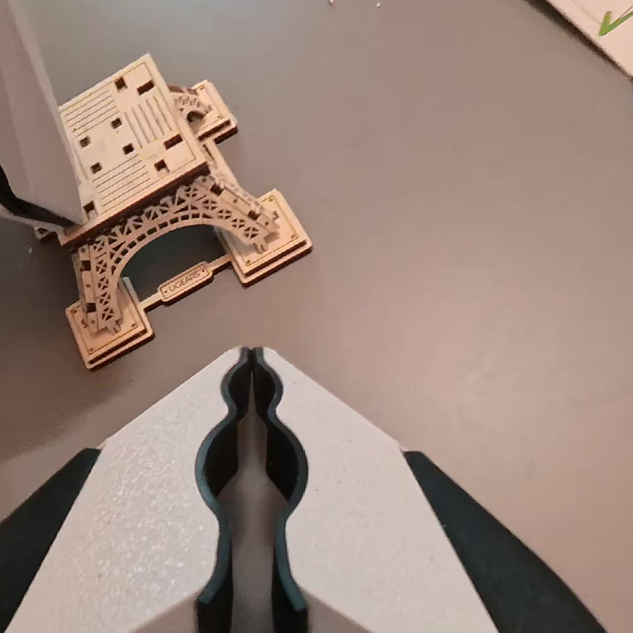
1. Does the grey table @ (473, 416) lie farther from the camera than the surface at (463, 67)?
No.
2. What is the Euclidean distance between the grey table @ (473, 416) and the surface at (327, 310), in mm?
My estimate is 53 mm.
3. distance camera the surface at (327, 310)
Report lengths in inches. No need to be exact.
Roughly 7 in.
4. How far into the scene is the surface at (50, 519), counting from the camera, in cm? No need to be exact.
About 7 cm from the camera.
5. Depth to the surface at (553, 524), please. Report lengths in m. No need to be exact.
0.13 m or so.
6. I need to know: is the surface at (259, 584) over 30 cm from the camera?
No.
